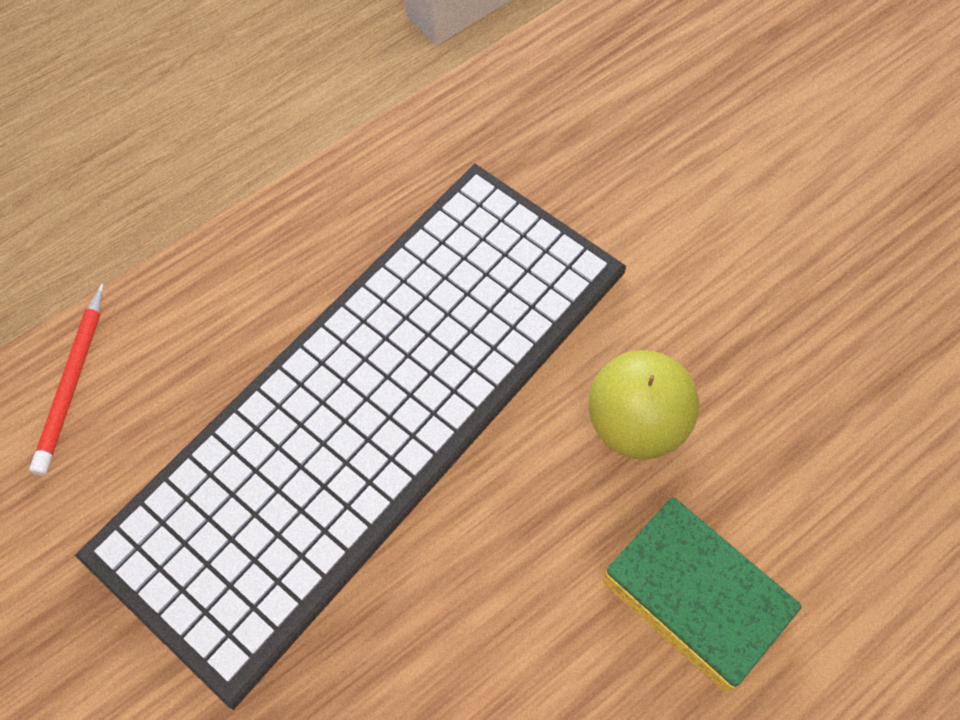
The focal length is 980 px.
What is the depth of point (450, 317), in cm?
62.5
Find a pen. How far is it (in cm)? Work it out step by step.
Pixel: (66, 387)
Edges: (36, 474), (102, 284)
Span in the image = √((102 − 36)² + (474 − 284)²) = 201 px
True span ≈ 13.3 cm
Distance from the camera = focal length × true span ÷ span in the image = 980 × 13.3 ÷ 201 = 64.8 cm
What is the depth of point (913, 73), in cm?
71.9
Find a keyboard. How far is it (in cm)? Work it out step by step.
Pixel: (347, 431)
Edges: (153, 633), (559, 221)
Span in the image = √((559 − 153)² + (633 − 221)²) = 578 px
True span ≈ 35.6 cm
Distance from the camera = focal length × true span ÷ span in the image = 980 × 35.6 ÷ 578 = 60.4 cm
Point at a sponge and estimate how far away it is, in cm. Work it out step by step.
Pixel: (701, 594)
Edges: (634, 537), (766, 651)
Span in the image = √((766 − 634)² + (651 − 537)²) = 174 px
True span ≈ 9.0 cm
Distance from the camera = focal length × true span ÷ span in the image = 980 × 9.0 ÷ 174 = 50.7 cm
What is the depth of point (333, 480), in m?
0.577
